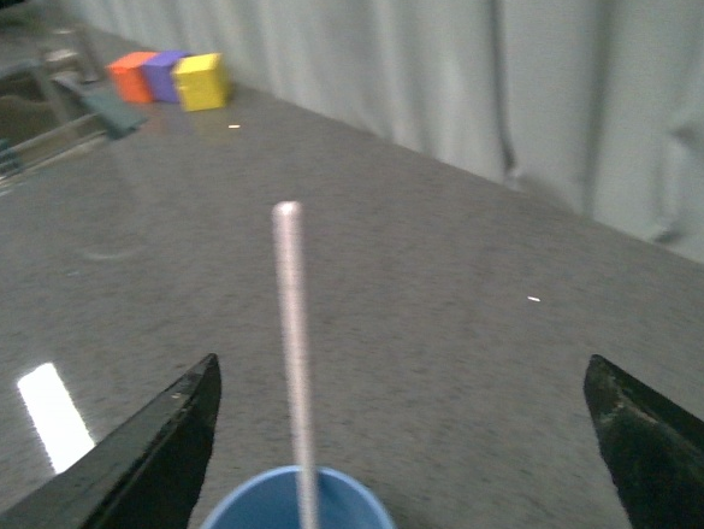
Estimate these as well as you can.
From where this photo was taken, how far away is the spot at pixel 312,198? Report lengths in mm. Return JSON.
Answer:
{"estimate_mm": 525}
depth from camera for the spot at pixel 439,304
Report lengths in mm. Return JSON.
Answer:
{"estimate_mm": 390}
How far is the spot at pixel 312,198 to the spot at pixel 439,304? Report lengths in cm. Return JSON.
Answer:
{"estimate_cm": 20.6}
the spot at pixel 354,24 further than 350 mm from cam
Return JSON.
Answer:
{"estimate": true}
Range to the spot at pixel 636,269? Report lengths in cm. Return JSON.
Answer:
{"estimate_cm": 38.8}
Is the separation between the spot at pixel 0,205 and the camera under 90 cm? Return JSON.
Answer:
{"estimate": true}
